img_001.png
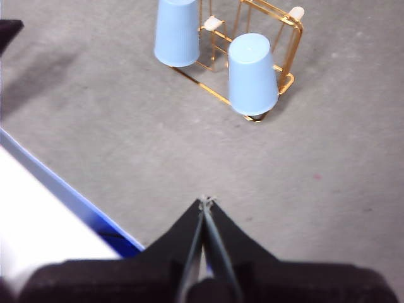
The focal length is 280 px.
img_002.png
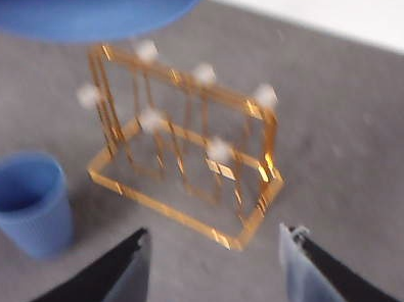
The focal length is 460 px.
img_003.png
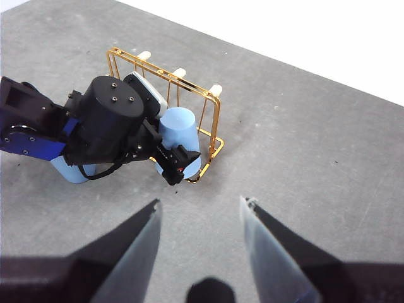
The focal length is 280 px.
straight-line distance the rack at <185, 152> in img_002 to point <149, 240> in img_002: 50.3cm
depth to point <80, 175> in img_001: 46.9cm
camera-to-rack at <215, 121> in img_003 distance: 47.7cm
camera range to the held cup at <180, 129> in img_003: 39.1cm
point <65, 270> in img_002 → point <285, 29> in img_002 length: 55.1cm
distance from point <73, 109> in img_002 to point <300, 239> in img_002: 61.4cm
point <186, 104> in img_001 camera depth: 52.6cm
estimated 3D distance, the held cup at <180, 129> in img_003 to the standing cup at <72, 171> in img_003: 21.9cm
